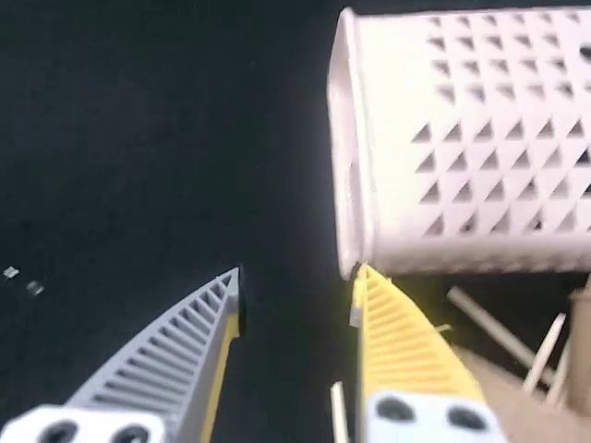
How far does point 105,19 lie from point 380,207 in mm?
256

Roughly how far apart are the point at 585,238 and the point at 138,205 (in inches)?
9.25

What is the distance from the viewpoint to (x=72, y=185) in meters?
0.268

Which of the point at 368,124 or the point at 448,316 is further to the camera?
the point at 448,316

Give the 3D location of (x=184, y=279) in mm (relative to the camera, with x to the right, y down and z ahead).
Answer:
(-60, 38, 251)

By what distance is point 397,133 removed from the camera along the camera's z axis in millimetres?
189

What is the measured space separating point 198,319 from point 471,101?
0.151m

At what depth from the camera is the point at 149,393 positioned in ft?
0.270

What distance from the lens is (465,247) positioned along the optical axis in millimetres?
180

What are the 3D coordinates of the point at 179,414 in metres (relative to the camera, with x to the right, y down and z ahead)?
(-0.019, 0.036, 0.077)

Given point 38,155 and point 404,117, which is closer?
point 404,117

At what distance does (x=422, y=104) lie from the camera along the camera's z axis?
0.189m

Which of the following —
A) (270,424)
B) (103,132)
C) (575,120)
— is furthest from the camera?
(103,132)

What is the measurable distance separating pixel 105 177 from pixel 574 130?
10.05 inches

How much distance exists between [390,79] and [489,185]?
6.6 cm

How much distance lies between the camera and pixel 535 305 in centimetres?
25.1

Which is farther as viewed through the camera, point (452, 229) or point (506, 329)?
point (506, 329)

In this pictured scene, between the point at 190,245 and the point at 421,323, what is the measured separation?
7.05 inches

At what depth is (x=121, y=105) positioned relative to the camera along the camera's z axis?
287 millimetres

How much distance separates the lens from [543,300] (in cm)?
25.2

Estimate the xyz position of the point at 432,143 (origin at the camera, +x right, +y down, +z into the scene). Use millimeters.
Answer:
(64, -32, 184)

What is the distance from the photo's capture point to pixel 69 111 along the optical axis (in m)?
0.285

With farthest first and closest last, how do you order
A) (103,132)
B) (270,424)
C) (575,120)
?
(103,132) → (270,424) → (575,120)
